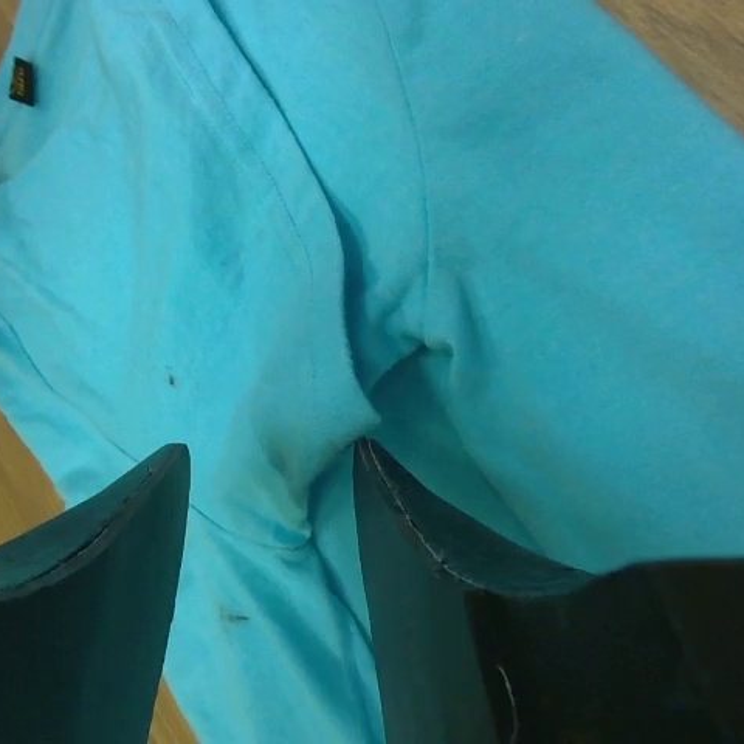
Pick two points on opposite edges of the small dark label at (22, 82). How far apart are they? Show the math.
Physical span: about 1.6 cm
Opposite edges: (22, 59), (22, 103)
Span in the image = 103 - 59 = 44 px
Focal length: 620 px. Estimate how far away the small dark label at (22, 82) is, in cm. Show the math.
Distance = focal length * physical span / span in the image = 620 * 1.6 / 44 = 22.5 cm
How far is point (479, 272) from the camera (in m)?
0.145
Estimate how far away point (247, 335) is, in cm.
18.2
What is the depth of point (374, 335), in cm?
15.5
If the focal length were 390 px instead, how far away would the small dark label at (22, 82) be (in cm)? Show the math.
Distance = focal length * physical span / span in the image = 390 * 1.6 / 44 = 14.2 cm
